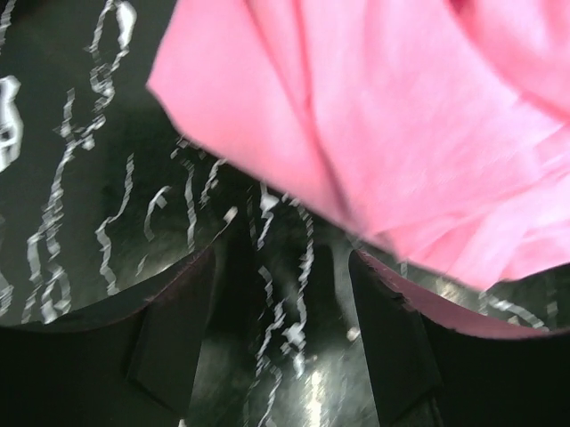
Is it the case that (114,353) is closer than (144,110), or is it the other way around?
(114,353)

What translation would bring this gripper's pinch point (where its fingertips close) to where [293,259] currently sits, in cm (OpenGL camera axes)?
(0.6, -0.3, -3.4)

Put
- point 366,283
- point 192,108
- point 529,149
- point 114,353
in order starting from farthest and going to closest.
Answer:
1. point 192,108
2. point 529,149
3. point 366,283
4. point 114,353

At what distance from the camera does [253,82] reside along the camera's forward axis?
0.167m

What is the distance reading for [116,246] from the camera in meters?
0.177

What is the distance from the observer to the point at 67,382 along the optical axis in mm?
57

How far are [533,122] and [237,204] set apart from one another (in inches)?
5.73

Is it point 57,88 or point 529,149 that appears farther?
point 57,88

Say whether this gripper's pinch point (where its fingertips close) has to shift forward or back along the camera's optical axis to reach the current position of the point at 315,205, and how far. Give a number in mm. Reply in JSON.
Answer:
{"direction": "forward", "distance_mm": 29}

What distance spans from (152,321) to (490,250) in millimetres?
159

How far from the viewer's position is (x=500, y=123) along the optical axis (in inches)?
5.80

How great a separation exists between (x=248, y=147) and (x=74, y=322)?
0.394 ft

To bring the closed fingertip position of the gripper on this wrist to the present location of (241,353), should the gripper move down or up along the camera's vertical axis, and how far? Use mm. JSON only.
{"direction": "down", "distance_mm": 51}

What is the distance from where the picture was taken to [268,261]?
0.182m

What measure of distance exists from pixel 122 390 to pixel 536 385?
72 mm

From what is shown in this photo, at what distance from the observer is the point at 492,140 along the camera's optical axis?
0.147 m

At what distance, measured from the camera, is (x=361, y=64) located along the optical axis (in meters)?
0.151

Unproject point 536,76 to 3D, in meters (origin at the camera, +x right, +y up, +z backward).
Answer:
(0.109, 0.061, -0.149)

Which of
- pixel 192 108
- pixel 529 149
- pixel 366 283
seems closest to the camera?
pixel 366 283

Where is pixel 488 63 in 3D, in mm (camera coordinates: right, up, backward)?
(89, 68, -152)

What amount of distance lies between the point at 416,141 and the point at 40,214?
0.187 m

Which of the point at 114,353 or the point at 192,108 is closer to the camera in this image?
the point at 114,353

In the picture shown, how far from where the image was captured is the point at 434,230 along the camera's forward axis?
0.157 m

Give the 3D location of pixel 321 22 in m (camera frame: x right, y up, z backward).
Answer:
(0.015, 0.085, -0.150)

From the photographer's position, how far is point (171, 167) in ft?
0.602

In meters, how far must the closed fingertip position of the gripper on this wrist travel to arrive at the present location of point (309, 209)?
0.046

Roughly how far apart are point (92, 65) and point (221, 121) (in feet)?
0.271
